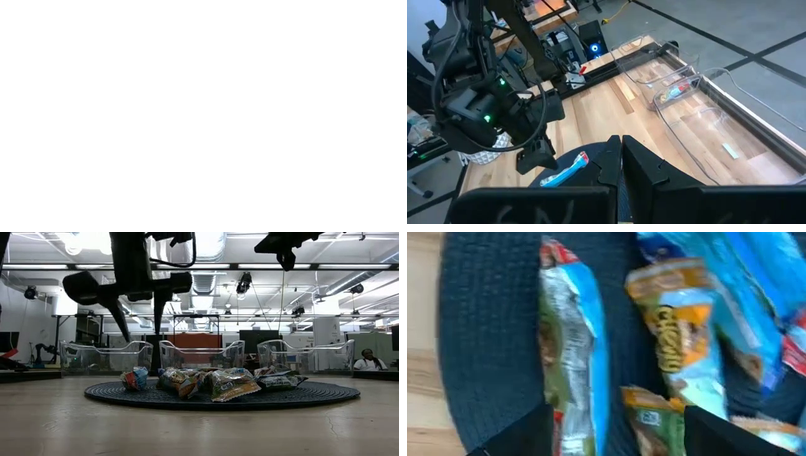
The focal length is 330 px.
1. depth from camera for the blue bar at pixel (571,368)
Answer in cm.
15.1 cm
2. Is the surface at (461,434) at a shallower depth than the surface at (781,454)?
nope
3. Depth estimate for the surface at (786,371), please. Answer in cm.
20.2 cm
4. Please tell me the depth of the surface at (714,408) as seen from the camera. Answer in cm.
18.3 cm
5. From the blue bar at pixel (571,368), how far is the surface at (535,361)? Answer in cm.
3.1 cm
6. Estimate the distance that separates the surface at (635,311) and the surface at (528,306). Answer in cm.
5.6 cm
